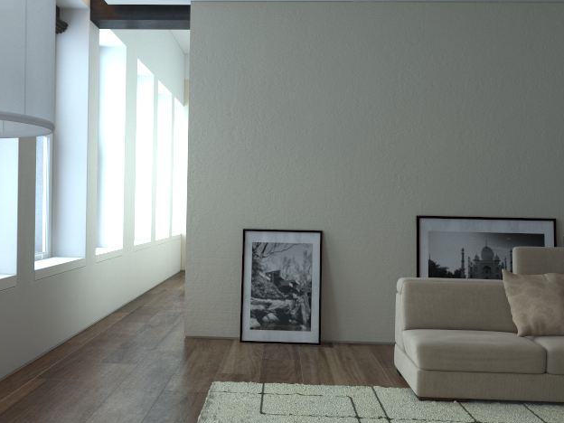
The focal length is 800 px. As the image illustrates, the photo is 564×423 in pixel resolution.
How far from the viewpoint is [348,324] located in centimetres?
712

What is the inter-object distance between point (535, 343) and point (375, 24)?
10.8 ft

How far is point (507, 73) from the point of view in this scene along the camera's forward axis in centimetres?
711

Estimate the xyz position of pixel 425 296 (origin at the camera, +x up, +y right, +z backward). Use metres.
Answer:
(-0.58, 0.97, -5.50)

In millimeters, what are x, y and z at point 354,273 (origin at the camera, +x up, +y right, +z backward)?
(-546, 637, -7115)

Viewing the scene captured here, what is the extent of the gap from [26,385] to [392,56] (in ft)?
13.6

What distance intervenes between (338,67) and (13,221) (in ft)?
10.4

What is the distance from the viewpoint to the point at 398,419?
445 centimetres

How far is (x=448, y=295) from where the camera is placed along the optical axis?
5.51 metres

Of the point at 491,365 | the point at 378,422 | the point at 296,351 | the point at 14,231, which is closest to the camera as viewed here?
the point at 378,422

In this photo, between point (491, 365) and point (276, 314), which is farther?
point (276, 314)

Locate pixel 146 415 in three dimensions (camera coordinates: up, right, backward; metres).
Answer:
(-1.14, -0.75, -4.41)

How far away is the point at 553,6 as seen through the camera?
7112mm

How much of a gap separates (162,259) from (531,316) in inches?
307

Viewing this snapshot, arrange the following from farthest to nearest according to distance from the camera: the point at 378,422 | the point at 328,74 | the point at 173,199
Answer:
the point at 173,199 → the point at 328,74 → the point at 378,422

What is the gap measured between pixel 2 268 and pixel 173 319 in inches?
118

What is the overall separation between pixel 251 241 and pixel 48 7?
521 centimetres

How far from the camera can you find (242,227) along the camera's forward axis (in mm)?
7115

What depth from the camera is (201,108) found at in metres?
7.11

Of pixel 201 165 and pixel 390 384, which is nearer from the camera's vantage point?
pixel 390 384

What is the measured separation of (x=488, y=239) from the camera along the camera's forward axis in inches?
278

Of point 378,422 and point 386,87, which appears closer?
point 378,422

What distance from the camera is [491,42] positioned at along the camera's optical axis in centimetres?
711
